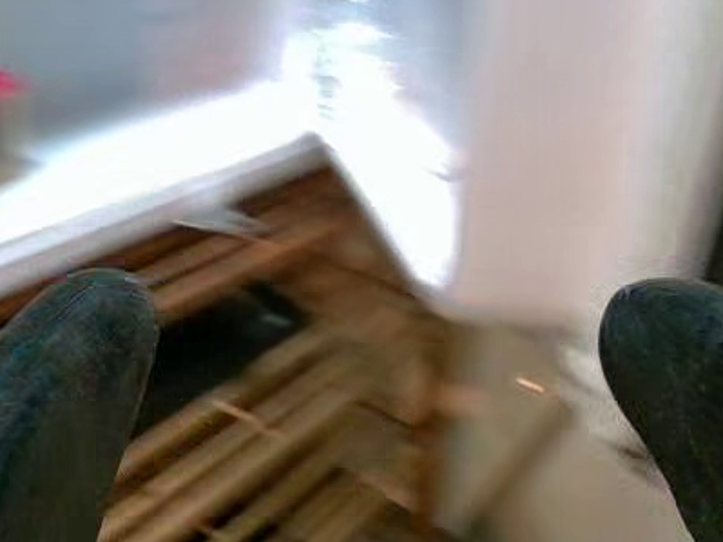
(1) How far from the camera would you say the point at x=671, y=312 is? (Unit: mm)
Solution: 88 mm.
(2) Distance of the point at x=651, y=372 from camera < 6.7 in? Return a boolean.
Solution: True
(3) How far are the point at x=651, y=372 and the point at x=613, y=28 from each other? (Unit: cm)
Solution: 15.6 cm.
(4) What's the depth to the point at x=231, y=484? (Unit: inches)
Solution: 22.4 in.
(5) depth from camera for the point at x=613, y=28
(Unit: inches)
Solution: 8.5 in.
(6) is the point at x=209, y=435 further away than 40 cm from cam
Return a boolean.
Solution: True
